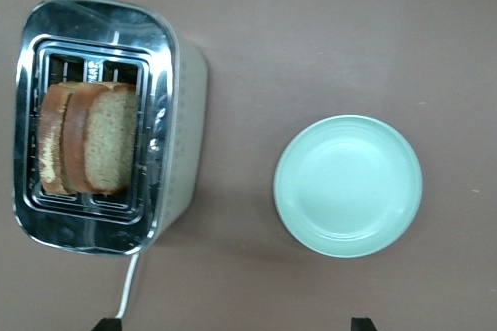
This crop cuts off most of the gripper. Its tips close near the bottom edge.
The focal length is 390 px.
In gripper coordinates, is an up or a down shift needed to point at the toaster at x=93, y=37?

The gripper should go up.

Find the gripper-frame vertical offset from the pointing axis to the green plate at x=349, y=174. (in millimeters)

The gripper should go 35 millimeters up.

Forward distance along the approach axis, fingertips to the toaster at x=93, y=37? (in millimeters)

Around 207 millimeters forward.

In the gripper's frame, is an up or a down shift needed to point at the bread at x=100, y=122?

The gripper should go up.

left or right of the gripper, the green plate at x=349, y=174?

Hmm, right.

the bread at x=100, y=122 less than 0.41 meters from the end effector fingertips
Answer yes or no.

Yes.

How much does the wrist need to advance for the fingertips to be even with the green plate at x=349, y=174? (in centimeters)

38.8 centimeters along the approach axis.

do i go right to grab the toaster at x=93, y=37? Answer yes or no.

No.

